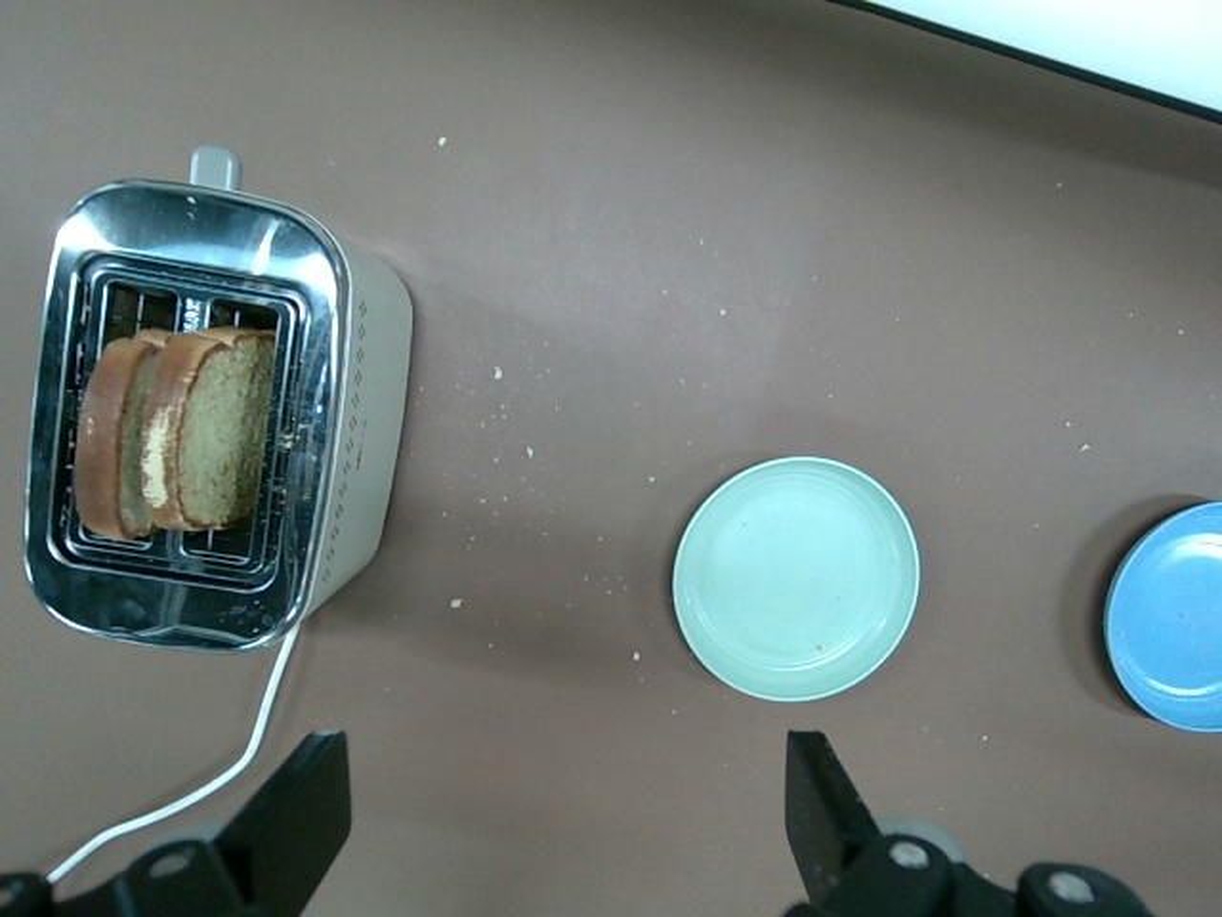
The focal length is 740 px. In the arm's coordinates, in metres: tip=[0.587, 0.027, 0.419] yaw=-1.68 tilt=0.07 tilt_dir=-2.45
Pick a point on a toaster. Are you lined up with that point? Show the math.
Toaster: pixel (176, 256)
Where the gripper would land: (578, 474)
Offset right in the picture ≈ -0.202 m
Offset up in the picture ≈ 0.145 m
Picture right, in the arm's axes = (cos(yaw), sin(yaw)) = (cos(-1.68), sin(-1.68)) = (-0.109, -0.994)
Picture up, in the arm's axes = (-sin(yaw), cos(yaw)) = (0.994, -0.109)
Move = offset right * picture right + offset up * picture up = -0.202 * (-0.109, -0.994) + 0.145 * (0.994, -0.109) = (0.166, 0.185) m
New position = tip + move = (0.587, 0.027) + (0.166, 0.185) = (0.753, 0.212) m
Distance to move = sqrt(0.166^2 + 0.185^2) = 0.249 m
Lined up (within 0.02 m)? 0.249 >= 0.02, so no
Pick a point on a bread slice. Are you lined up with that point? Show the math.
Bread slice: pixel (210, 396)
Where the gripper would land: (578, 474)
Offset right in the picture ≈ -0.179 m
Offset up in the picture ≈ 0.074 m
Picture right, in the arm's axes = (cos(yaw), sin(yaw)) = (cos(-1.68), sin(-1.68)) = (-0.109, -0.994)
Picture up, in the arm's axes = (-sin(yaw), cos(yaw)) = (0.994, -0.109)
Move = offset right * picture right + offset up * picture up = -0.179 * (-0.109, -0.994) + 0.074 * (0.994, -0.109) = (0.093, 0.170) m
New position = tip + move = (0.587, 0.027) + (0.093, 0.170) = (0.680, 0.197) m
Distance to move = sqrt(0.093^2 + 0.170^2) = 0.194 m
Lined up (within 0.02 m)? 0.194 >= 0.02, so no
